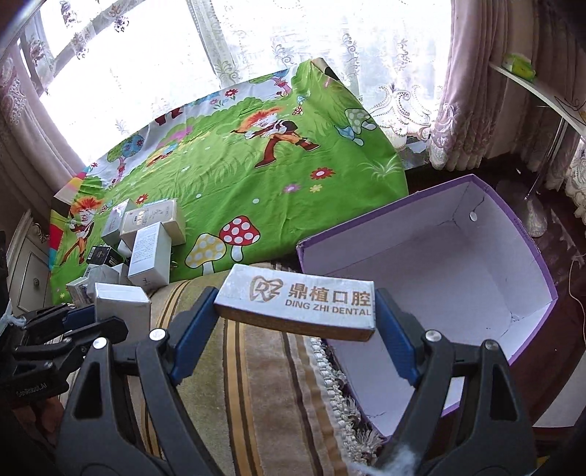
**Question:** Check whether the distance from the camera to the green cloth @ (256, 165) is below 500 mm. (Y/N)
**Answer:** Y

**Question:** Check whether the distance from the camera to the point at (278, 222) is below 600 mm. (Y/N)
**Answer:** Y

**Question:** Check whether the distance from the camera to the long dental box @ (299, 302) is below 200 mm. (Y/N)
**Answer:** Y

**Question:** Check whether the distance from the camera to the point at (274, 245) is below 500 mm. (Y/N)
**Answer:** Y

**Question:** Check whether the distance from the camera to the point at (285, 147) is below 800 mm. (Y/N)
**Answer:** Y

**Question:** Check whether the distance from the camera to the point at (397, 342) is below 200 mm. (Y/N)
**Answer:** Y

